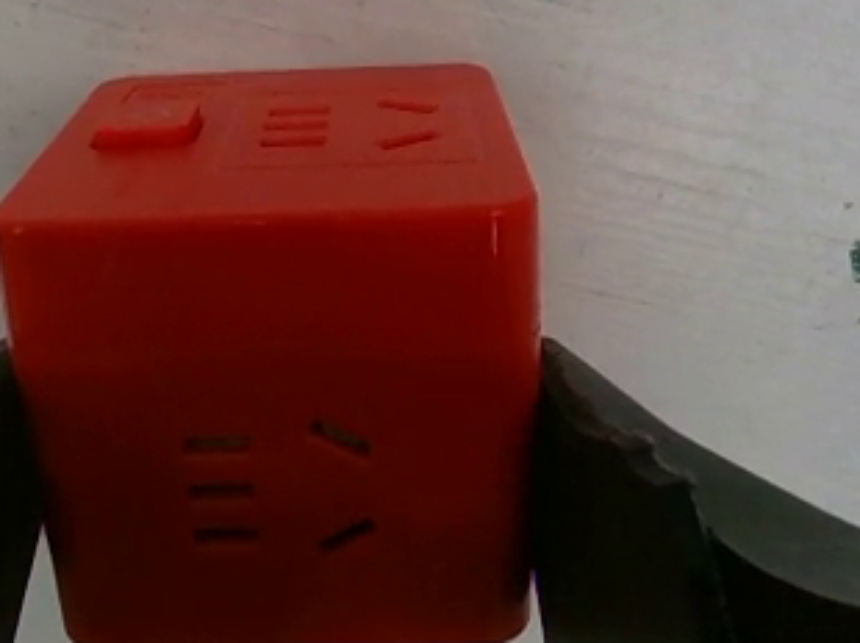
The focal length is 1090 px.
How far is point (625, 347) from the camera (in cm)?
18.4
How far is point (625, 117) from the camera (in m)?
0.168
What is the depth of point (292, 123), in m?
0.140
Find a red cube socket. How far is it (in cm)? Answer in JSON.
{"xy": [267, 272], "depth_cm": 11.4}
